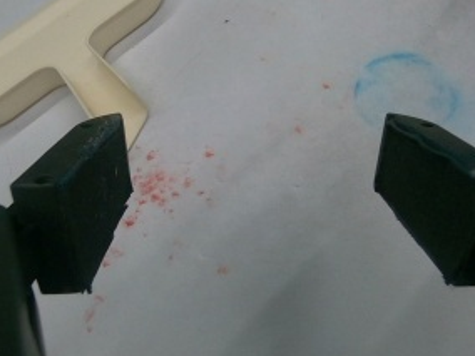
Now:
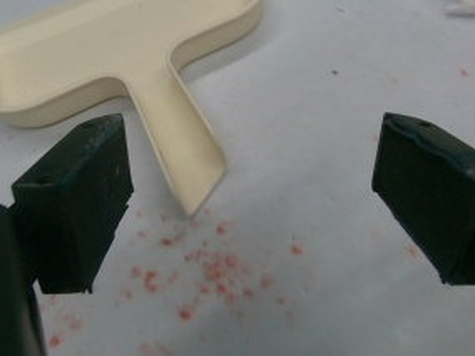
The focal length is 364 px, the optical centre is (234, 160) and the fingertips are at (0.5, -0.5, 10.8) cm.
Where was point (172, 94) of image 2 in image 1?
[100, 73]
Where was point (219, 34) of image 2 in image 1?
[128, 15]
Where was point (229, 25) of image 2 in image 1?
[135, 6]
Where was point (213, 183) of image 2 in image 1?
[140, 125]
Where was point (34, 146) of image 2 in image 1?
out of view
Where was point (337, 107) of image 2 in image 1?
[230, 46]
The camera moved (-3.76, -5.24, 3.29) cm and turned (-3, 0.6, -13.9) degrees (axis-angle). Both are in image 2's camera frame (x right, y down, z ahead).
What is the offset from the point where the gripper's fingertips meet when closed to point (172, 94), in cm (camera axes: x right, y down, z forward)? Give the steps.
Same point in image 1: (100, 73)
Lens distortion: small
Without the rotation = (100, 73) rotated by (3, -0.6, 13.9) degrees = (121, 21)
Shift in y = 21 − 94 = -73 px
Pixels from centre = 21 − 160 = -139 px
Depth = (focal length × move down − pixels from centre × move ahead) / shift = (364 × (-5.24) − (-139) × 3.29) / (-73) = (-1907.36 − (-457.31)) / (-73) = -1450.05 / (-73) = 19.9 cm
Right of the camera = (x − centre x) × depth / focal length = (172 − 234) × 19.9 / 364 = -3.4 cm
Down from the camera = (y − centre y) × depth / focal length = (94 − 160) × 19.9 / 364 = -3.6 cm
Offset = (right, down, depth) − fingertips = (-3.4, -3.6, 19.9) − (0.5, -0.5, 10.8) = (-3.9, -3.1, 9.1) cm
Would the fingertips close on that exact spot? no
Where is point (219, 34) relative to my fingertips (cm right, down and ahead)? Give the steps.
Same point in image 1: (128, 15)
Lens distortion: small
Without the rotation = (128, 15) rotated by (3, -0.6, 13.9) degrees = (163, -30)
Shift in y = -30 − 34 = -64 px
Pixels from centre = -30 − 160 = -190 px
Depth = (focal length × move down − pixels from centre × move ahead) / shift = (364 × (-5.24) − (-190) × 3.29) / (-64) = (-1907.36 − (-625.1)) / (-64) = -1282.26 / (-64) = 20.0 cm
Right of the camera = (x − centre x) × depth / focal length = (219 − 234) × 20.0 / 364 = -0.8 cm
Down from the camera = (y − centre y) × depth / focal length = (34 − 160) × 20.0 / 364 = -6.9 cm
Offset = (right, down, depth) − fingertips = (-0.8, -6.9, 20.0) − (0.5, -0.5, 10.8) = (-1.3, -6.4, 9.2) cm
Would the fingertips close on that exact spot? no
